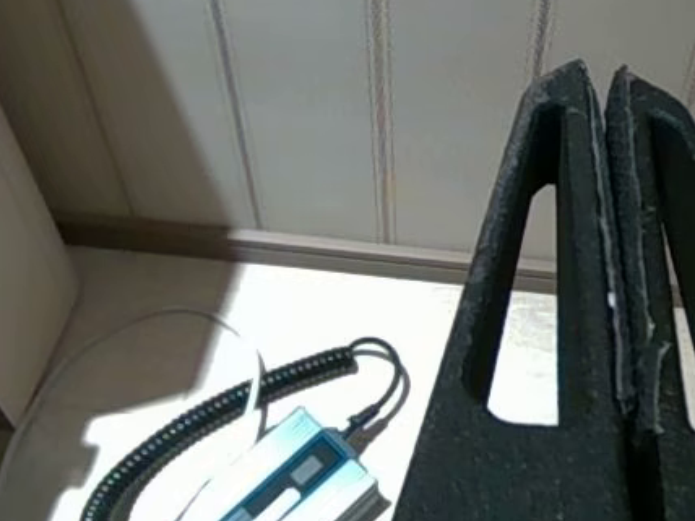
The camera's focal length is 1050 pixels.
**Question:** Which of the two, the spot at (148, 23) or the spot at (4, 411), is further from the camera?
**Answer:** The spot at (4, 411), by depth.

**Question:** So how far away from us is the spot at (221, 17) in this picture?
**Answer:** Roughly 62.6 cm.

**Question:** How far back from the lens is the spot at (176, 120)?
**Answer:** 72.5 cm, roughly.

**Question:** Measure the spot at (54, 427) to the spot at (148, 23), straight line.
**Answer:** Approximately 29.8 cm.

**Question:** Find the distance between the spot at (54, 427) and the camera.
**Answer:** Roughly 77.8 cm.

